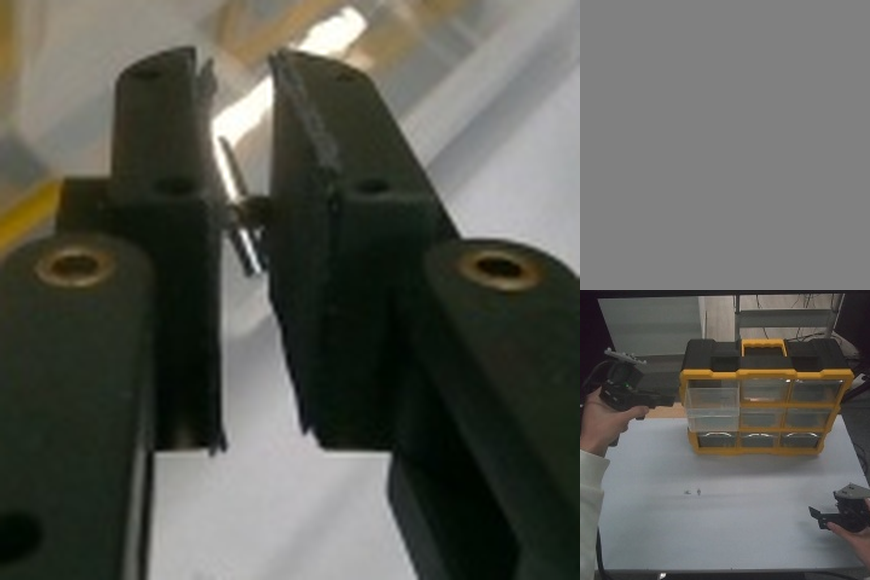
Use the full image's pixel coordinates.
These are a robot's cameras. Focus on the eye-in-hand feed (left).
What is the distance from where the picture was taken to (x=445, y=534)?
0.274 feet

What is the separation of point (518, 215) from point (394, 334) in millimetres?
432

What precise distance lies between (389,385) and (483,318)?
21 millimetres

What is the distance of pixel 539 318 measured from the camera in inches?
3.01

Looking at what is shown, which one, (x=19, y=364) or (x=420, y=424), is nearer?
(x=19, y=364)

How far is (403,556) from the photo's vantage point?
416mm

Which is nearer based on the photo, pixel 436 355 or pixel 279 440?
pixel 436 355

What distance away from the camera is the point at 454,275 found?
3.19 inches

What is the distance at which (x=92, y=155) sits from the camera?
0.626 feet

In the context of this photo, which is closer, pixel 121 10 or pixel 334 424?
pixel 334 424

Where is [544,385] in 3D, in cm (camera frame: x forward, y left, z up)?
(6.9, -1.8, -0.7)

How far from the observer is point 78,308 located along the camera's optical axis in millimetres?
74

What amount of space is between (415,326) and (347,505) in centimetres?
34.8

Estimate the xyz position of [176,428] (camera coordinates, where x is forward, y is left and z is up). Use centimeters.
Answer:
(9.5, 1.2, -1.4)

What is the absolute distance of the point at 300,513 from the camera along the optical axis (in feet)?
1.353

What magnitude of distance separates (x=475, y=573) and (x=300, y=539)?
13.36 inches

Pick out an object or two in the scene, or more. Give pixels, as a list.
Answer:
- small metal screw [241,215]

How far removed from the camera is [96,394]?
6.5 cm
